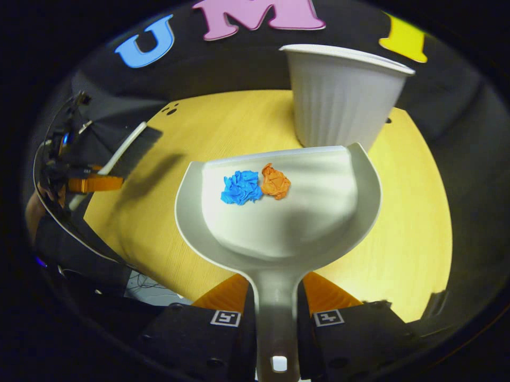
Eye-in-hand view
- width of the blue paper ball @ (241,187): 0.041 m
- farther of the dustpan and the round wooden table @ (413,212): the round wooden table
